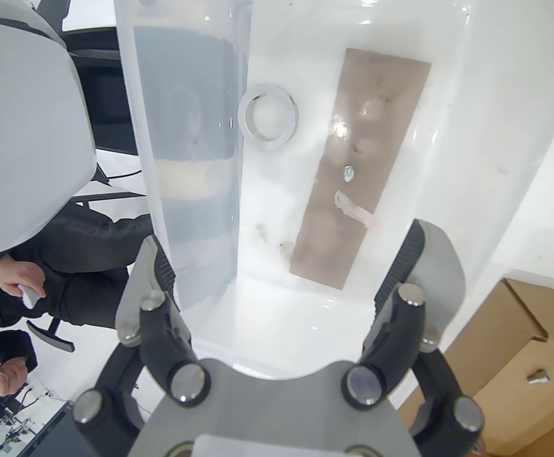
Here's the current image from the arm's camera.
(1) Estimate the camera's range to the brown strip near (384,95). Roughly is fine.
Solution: 7 inches
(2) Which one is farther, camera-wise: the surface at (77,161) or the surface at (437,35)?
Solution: the surface at (77,161)
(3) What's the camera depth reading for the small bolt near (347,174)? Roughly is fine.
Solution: 8 inches
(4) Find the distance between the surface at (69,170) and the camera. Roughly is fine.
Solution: 9 inches
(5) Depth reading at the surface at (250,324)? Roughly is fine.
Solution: 13 inches
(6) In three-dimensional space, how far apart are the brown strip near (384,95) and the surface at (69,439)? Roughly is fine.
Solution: 222 inches
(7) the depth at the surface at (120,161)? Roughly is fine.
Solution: 28 inches
